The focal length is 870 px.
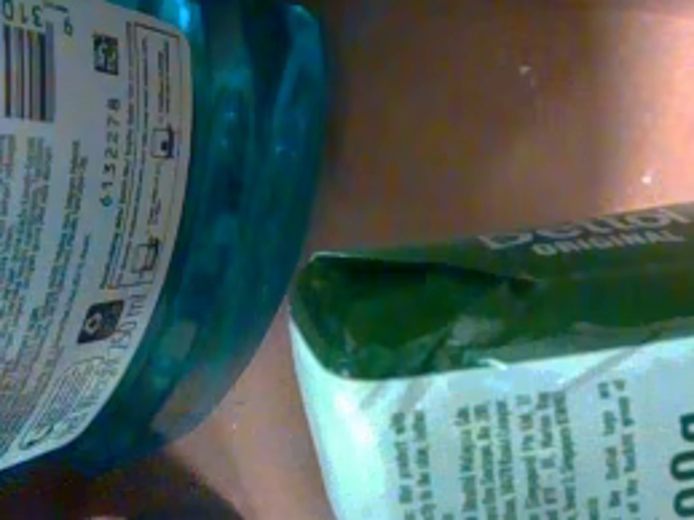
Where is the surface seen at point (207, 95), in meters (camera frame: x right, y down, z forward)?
(-0.017, -0.022, 0.122)

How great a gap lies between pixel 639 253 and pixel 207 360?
0.09 m

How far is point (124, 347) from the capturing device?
122 mm

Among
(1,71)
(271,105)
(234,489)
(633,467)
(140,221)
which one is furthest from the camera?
(234,489)

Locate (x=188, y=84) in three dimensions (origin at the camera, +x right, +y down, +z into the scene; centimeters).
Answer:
(-1.9, -2.2, 11.8)

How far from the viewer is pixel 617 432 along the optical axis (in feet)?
0.21

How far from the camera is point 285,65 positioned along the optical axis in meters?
0.14

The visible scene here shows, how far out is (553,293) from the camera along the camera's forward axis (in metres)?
0.07

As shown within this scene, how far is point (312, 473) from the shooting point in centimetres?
16.1

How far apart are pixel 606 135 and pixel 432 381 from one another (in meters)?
0.09

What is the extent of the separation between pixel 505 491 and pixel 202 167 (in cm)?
7.2

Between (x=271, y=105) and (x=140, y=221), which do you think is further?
(x=271, y=105)

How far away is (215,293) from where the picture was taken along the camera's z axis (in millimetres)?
137

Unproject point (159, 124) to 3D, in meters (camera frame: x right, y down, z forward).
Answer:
(-0.022, -0.016, 0.112)

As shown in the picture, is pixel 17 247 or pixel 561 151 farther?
pixel 561 151

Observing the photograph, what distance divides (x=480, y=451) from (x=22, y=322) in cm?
5.8

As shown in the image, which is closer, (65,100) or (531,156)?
(65,100)

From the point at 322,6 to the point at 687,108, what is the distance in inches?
2.48

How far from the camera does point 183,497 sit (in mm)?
169

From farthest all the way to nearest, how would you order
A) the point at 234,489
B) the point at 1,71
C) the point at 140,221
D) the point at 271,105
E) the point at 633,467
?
the point at 234,489
the point at 271,105
the point at 140,221
the point at 1,71
the point at 633,467

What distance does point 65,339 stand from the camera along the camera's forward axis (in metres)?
0.11

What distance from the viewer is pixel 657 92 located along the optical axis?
0.434 feet
